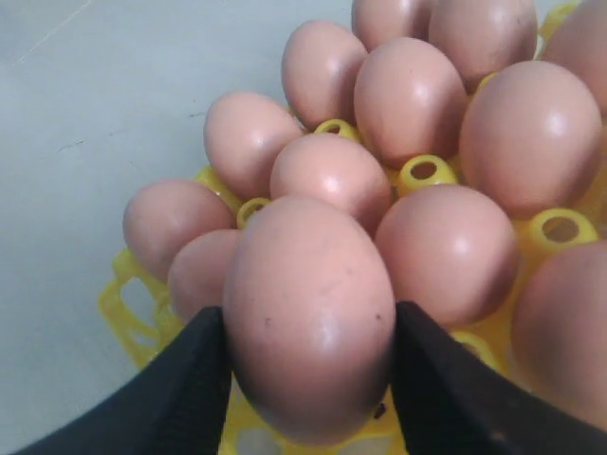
Input: Which is closer to where the photo was taken from, point column 128, row 94 or point column 285, row 375? Return JSON.
Output: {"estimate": "point column 285, row 375"}
Input: Find the distance between the brown egg located at column 309, row 318 and the camera. I need it in cm. Return JSON.
Output: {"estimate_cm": 9.4}
Input: Tell me whether point column 588, row 265 is closer to the camera than point column 156, row 318. Return JSON.
Output: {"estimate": true}
